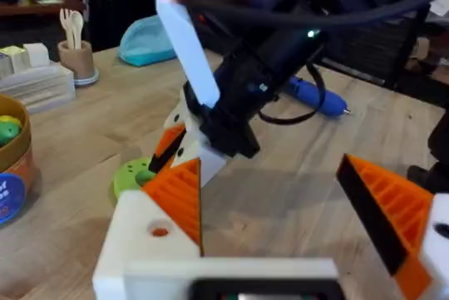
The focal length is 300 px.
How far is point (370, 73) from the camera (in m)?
1.62
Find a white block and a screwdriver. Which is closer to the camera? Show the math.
White block: pixel (37, 50), depth ≈ 49.6 cm
Screwdriver: pixel (300, 88), depth ≈ 66.6 cm
Comparison: 49.6 < 66.6
Closer to the camera: white block
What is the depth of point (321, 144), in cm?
55.0
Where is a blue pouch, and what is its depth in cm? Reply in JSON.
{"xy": [146, 49], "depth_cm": 69.7}
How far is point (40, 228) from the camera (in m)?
0.32
